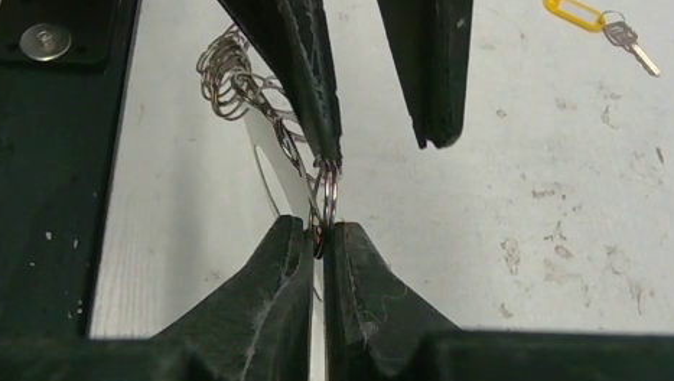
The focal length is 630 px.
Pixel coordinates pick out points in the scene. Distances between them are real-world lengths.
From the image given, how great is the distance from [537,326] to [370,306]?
0.278 metres

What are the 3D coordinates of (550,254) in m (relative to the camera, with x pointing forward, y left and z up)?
(0.367, -0.124, -0.037)

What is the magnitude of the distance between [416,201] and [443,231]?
0.079ft

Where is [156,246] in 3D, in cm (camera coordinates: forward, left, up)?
(33.4, 9.6, -2.9)

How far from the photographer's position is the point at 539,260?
364mm

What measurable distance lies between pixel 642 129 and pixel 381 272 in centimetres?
37.9

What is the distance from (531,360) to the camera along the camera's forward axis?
3.4 centimetres

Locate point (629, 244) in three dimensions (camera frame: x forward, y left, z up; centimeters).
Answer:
(37.8, -17.6, -3.2)

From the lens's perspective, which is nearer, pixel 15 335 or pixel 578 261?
pixel 15 335

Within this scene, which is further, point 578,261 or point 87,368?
point 578,261

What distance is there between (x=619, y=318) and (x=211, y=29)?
306 mm

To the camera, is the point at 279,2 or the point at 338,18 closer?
the point at 279,2

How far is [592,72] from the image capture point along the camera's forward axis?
44.4 centimetres

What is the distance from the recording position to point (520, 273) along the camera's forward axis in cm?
35.8

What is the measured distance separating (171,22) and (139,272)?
0.176m

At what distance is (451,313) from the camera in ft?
1.116

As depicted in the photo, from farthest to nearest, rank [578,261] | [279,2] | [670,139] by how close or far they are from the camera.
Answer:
[670,139]
[578,261]
[279,2]

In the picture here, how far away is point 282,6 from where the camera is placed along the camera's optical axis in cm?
13.1

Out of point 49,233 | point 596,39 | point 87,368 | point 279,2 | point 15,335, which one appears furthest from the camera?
point 596,39

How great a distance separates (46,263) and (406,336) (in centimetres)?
28.7

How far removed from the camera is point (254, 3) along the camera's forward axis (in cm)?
15.7

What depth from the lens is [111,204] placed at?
342 millimetres

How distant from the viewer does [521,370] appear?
0.111ft
